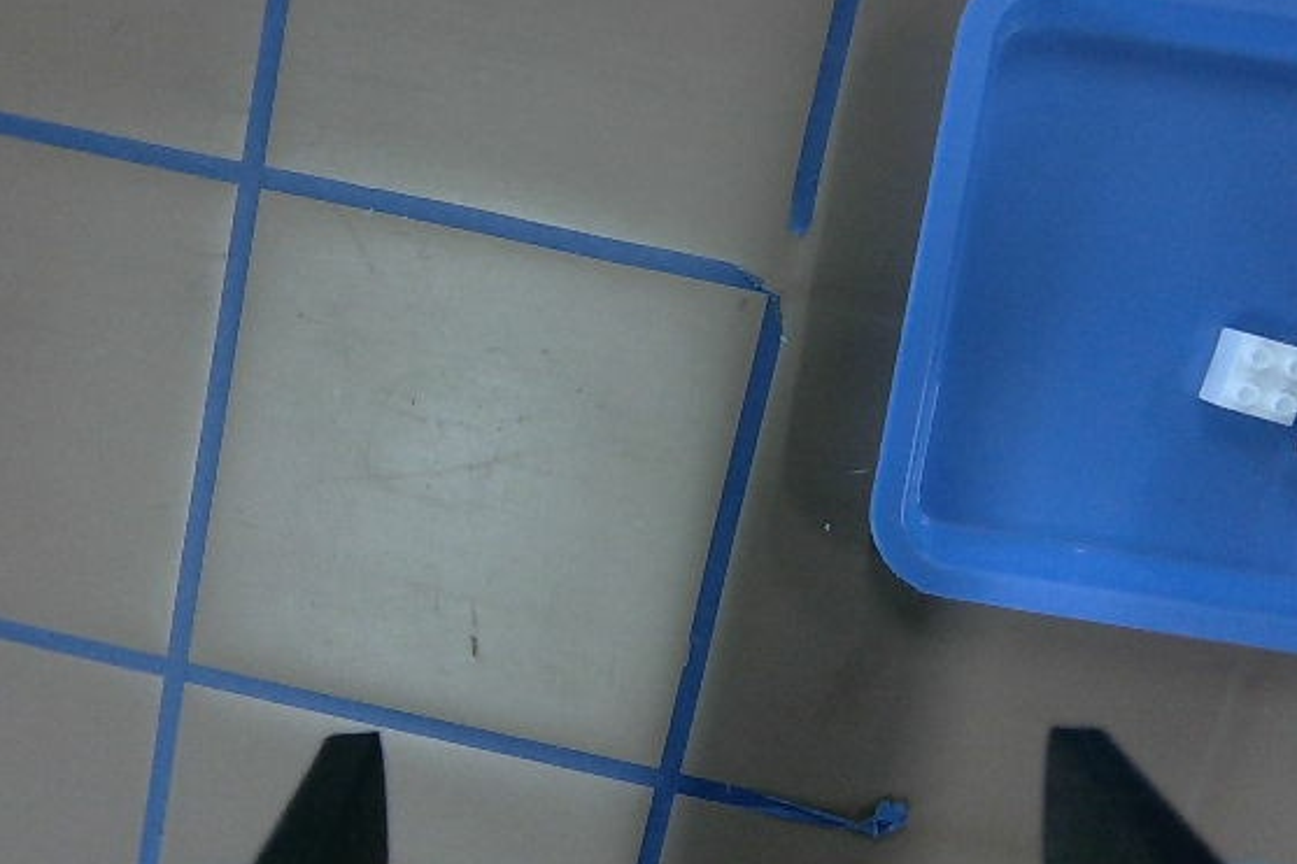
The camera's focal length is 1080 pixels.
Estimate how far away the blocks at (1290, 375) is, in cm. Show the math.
True size: about 3.3 cm
Opposite edges: (1286, 425), (1293, 346)
Size in pixels = sqrt((1293 - 1286)^2 + (425 - 346)^2) = 79 px
Depth = focal length * true size / size in pixels = 1080 * 3.3 / 79 = 45.1 cm
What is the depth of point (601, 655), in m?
0.501
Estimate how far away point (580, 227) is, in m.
0.475
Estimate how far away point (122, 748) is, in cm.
52.4
